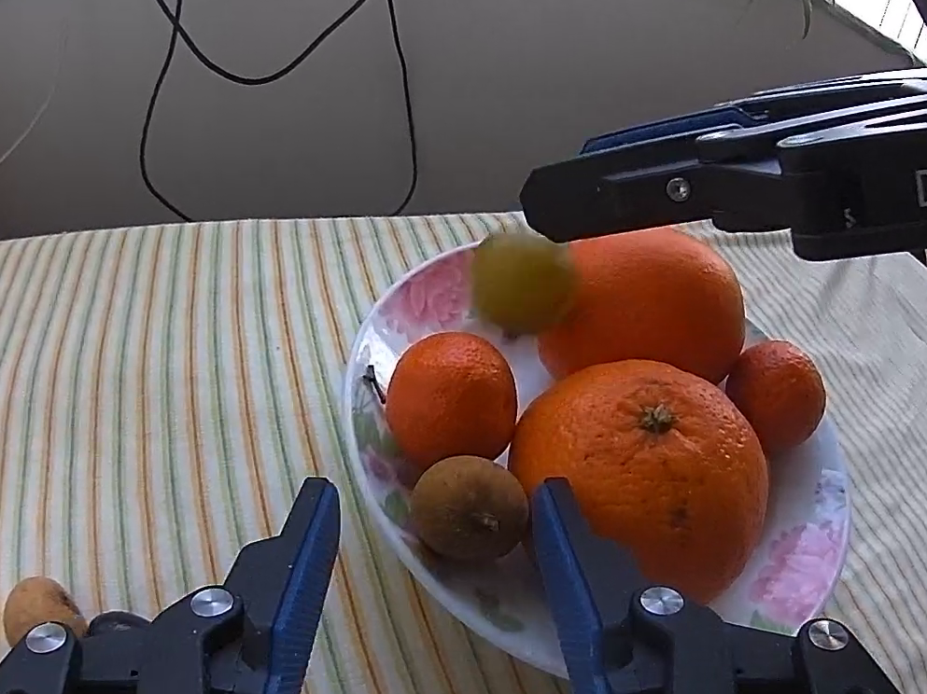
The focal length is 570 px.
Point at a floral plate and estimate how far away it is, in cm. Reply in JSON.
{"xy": [782, 590], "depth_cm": 13.8}
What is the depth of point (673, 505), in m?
0.118
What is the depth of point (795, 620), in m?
0.125
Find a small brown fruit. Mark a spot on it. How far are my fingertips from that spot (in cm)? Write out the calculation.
Where the fingertips would meet: at (435, 494), depth ≈ 13.1 cm
Small brown fruit: at (471, 510), depth ≈ 12.4 cm
Forward = object depth - fingertip depth = 12.4 - 13.1 = -0.7 cm
Right of the fingertips ≈ 0.8 cm
Down from the fingertips ≈ 0.2 cm
Straight-line distance = √(forward² + right² + down²) = √((-0.7)² + 0.8² + 0.2²) = 1.1 cm
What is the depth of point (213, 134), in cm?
41.6
